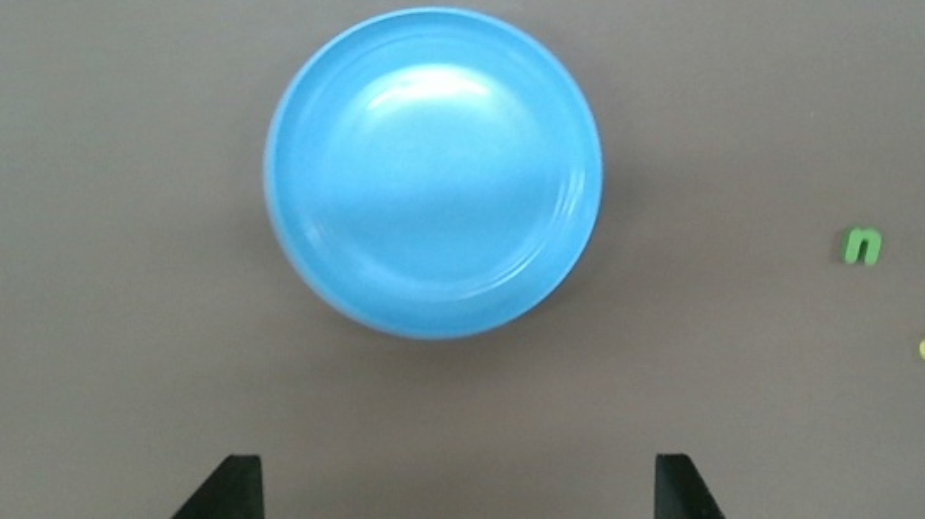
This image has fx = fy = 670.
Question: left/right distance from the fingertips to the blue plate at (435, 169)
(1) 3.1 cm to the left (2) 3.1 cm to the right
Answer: 1

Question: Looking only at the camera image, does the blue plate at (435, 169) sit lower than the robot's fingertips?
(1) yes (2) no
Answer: 2

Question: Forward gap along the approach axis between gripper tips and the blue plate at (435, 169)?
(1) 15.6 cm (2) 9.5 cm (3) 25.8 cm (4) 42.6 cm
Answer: 3

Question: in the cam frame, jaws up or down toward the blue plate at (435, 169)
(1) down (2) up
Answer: 2

